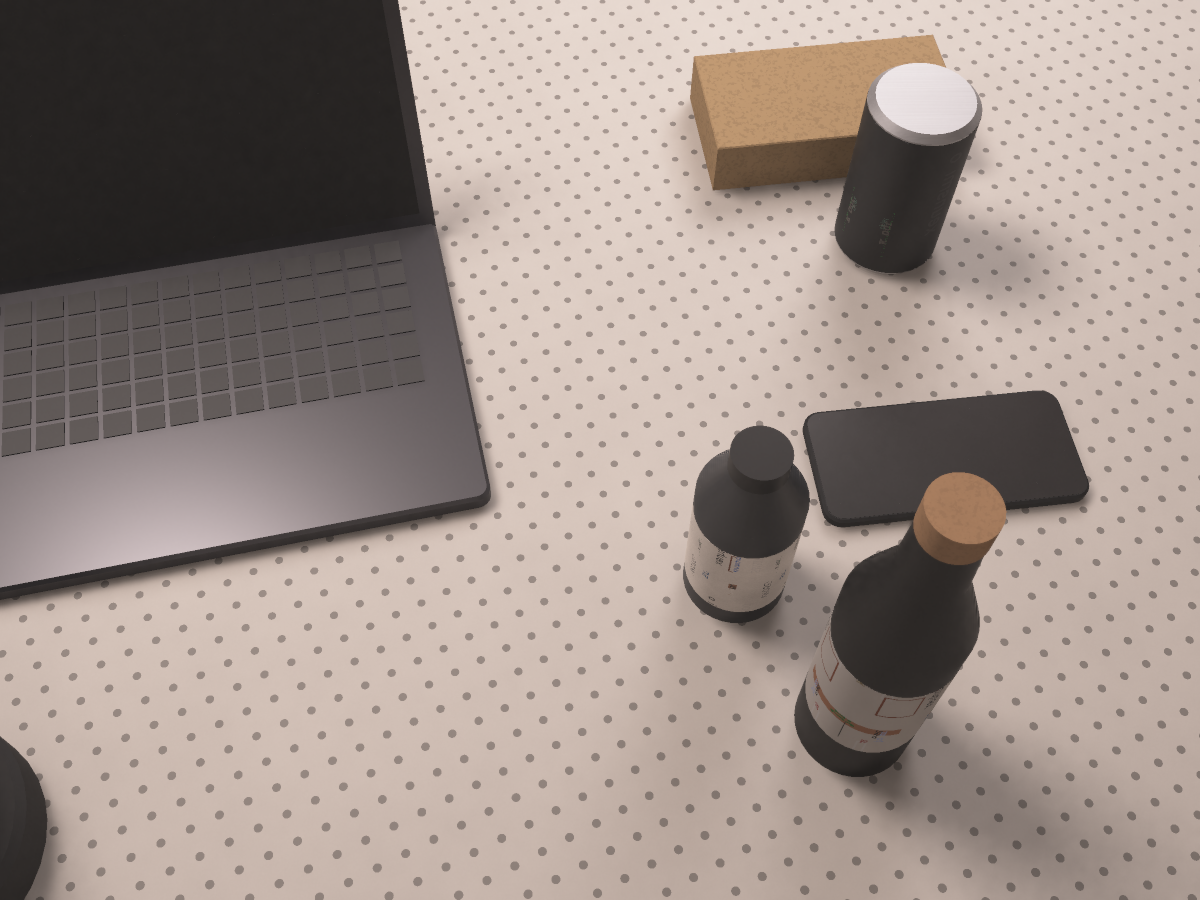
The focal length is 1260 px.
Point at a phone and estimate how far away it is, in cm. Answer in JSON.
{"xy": [935, 441], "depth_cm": 73.9}
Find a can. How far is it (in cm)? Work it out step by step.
Position in the image: (906, 166)
Edges: (869, 269), (937, 65)
Apparent size = √((937 - 869)² + (269 - 65)²) = 215 px
True size ≈ 13.1 cm
Depth = focal length · true size / apparent size = 1260 · 13.1 / 215 = 76.8 cm
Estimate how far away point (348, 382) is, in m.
0.751
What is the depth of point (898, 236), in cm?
77.8
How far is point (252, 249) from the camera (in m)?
0.802
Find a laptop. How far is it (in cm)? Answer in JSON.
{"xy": [217, 287], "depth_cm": 78.7}
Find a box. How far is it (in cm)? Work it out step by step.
Position in the image: (790, 107)
Edges: (814, 45), (826, 178)
Apparent size = √((826 - 814)² + (178 - 45)²) = 134 px
True size ≈ 9.6 cm
Depth = focal length · true size / apparent size = 1260 · 9.6 / 134 = 90.3 cm
